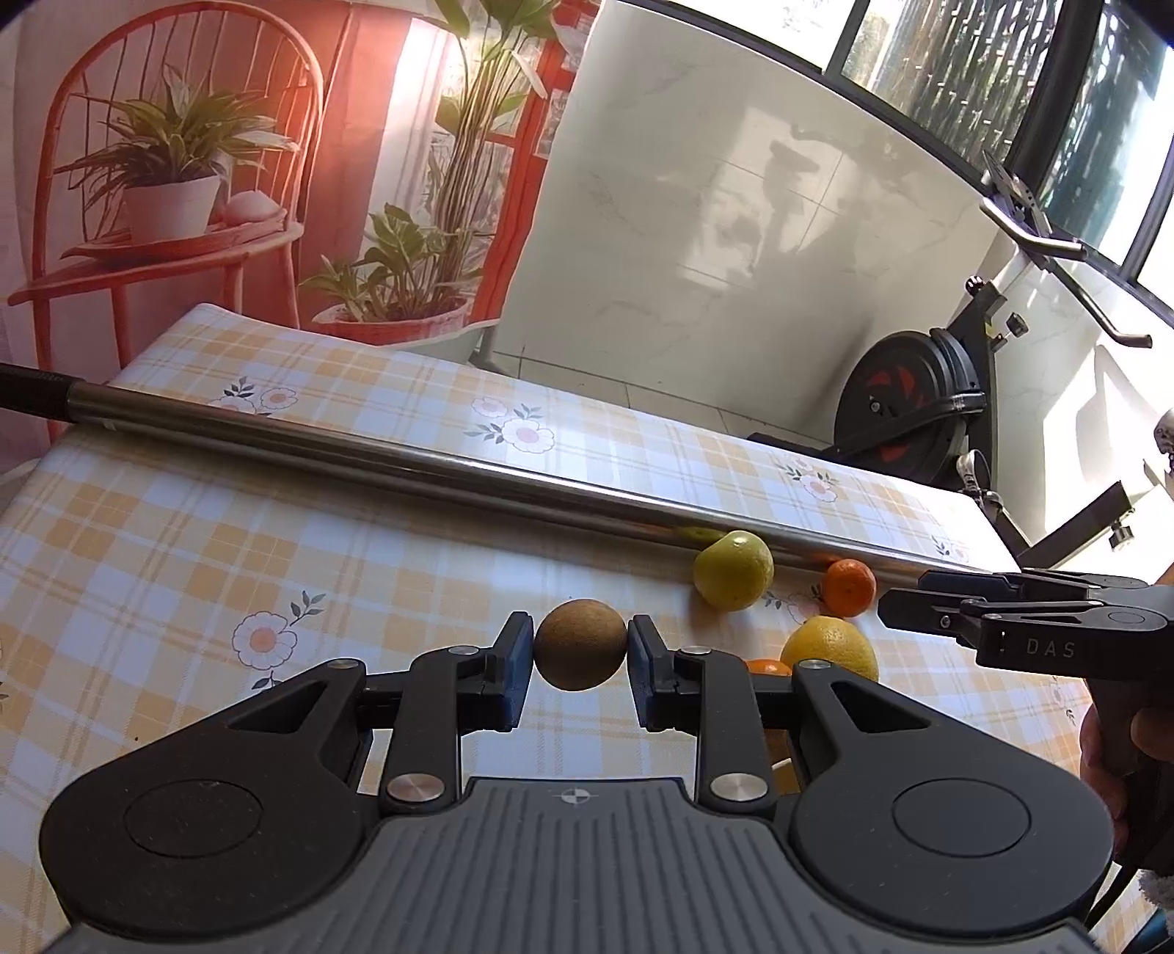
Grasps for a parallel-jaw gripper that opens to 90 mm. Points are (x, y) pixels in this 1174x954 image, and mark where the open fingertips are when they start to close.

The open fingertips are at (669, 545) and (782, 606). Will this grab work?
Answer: Yes

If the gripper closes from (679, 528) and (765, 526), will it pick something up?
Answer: No

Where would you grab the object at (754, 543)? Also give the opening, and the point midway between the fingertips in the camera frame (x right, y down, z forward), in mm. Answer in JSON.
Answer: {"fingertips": [[682, 553], [766, 617]], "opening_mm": 65, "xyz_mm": [88, 53, 317]}

